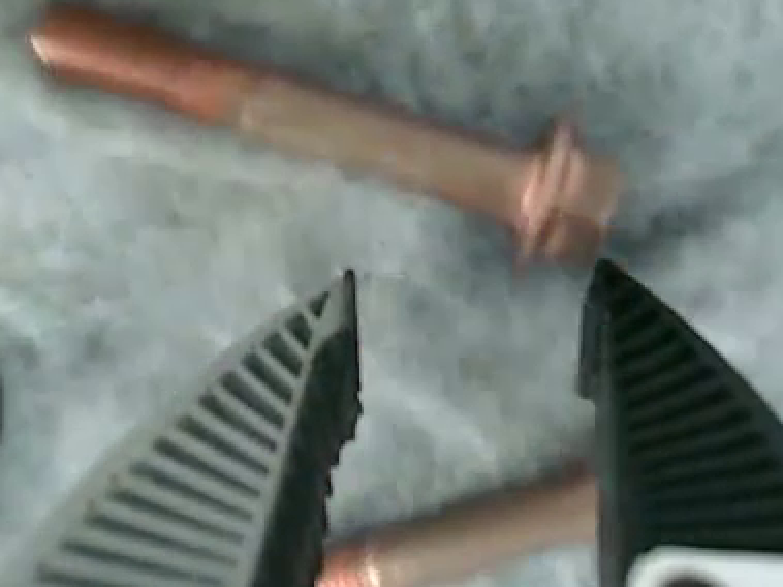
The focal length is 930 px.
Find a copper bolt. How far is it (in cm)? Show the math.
Position in the image: (321, 125)
Endpoints: (60, 4), (612, 216)
Apparent span = sqrt((612 - 60)^2 + (216 - 4)^2) = 591 px
Actual span ≈ 8.2 cm
Depth = focal length * actual span / apparent span = 930 * 8.2 / 591 = 12.9 cm
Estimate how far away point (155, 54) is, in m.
0.129
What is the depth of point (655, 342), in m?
0.113
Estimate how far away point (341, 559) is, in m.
0.142
